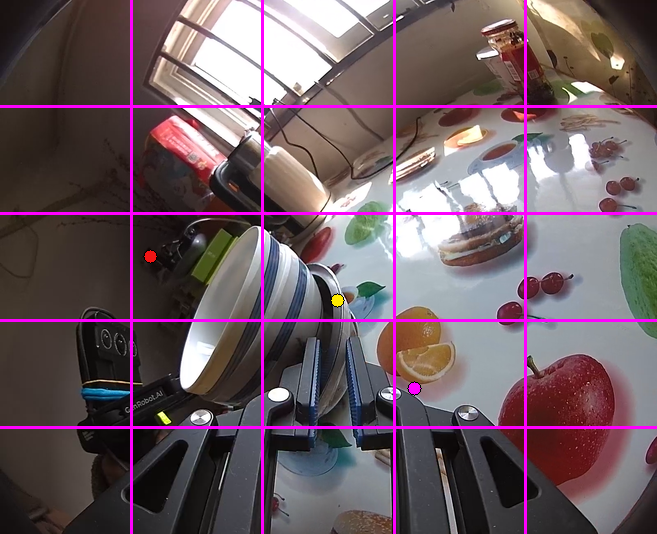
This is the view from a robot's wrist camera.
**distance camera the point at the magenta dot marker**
177 mm

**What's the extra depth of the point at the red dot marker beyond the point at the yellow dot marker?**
822 mm

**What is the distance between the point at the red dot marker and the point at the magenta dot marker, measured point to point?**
1208 mm

